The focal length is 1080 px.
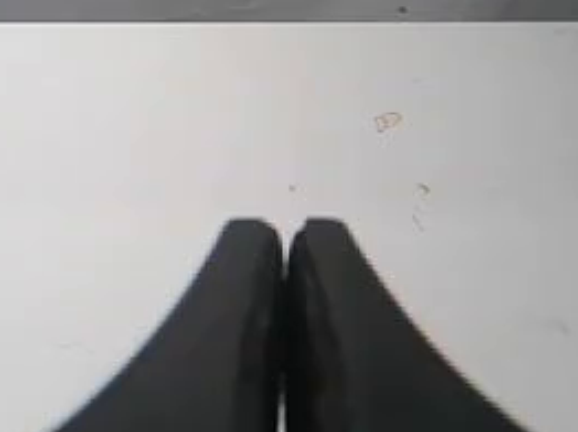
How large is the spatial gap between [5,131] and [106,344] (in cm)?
18.7

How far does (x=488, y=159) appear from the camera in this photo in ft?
1.812

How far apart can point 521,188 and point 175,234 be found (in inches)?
6.63

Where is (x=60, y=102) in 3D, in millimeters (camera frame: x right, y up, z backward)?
(-128, 63, -605)

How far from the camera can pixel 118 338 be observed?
44.1 cm

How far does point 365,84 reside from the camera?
24.40 inches

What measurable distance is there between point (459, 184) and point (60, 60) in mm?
261

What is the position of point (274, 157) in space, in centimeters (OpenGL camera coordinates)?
(-0.7, 2.9, -55.3)

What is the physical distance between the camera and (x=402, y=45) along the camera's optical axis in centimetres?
66.4

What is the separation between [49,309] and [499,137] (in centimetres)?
25.0

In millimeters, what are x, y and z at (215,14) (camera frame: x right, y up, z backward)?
(-70, 190, -1014)

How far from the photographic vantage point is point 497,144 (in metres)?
0.567

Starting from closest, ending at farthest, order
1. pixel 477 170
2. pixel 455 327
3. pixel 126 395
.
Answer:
pixel 126 395
pixel 455 327
pixel 477 170

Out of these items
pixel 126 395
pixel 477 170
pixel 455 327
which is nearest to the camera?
pixel 126 395

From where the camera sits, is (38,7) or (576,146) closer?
(576,146)

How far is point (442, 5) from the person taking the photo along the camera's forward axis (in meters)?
1.015

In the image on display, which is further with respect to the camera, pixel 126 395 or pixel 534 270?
pixel 534 270

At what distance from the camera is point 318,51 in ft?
2.161

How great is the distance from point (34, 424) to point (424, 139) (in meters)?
0.257

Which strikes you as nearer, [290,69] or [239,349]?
[239,349]

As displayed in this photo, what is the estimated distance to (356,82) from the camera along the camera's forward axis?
622 millimetres

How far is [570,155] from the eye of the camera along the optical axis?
55.6cm
